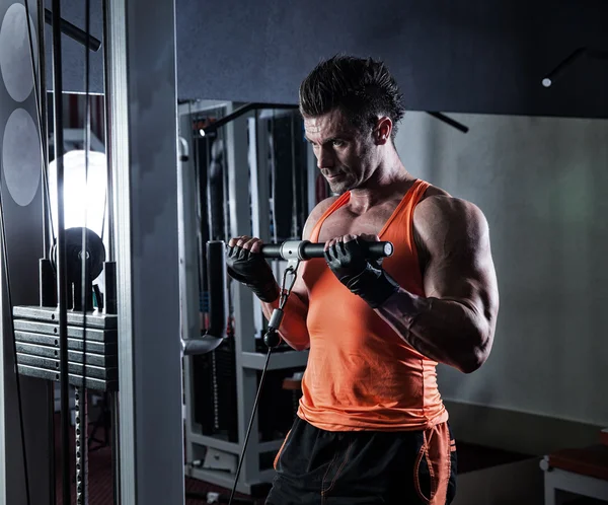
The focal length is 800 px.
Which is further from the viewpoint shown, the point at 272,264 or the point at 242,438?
the point at 272,264

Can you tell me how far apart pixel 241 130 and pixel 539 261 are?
189 cm

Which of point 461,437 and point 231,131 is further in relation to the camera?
point 461,437

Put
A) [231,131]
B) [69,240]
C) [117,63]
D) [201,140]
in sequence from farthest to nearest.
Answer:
[201,140] → [231,131] → [69,240] → [117,63]

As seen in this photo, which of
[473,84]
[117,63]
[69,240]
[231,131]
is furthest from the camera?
[231,131]

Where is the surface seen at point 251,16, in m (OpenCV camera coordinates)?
(-0.16, -0.74, 2.52)

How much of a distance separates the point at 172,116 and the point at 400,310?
56 centimetres

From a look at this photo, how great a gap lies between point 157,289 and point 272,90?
4.81ft

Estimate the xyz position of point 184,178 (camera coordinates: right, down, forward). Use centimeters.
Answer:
(-66, -41, 448)

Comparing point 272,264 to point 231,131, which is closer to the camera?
point 231,131

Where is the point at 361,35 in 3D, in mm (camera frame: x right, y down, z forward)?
(195, -736, 2730)

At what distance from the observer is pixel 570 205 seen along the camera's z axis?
4.52 m

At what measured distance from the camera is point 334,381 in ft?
5.48

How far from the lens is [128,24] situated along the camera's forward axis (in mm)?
1176

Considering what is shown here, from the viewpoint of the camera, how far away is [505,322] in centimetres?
486

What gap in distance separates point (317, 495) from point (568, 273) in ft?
10.6

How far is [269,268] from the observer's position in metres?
1.82

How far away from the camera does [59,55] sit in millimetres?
1238

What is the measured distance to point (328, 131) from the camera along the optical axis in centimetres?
168

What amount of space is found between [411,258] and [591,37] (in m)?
2.21

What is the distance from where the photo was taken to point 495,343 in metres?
4.93

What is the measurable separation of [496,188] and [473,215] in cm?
337

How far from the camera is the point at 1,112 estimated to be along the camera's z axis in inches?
66.2
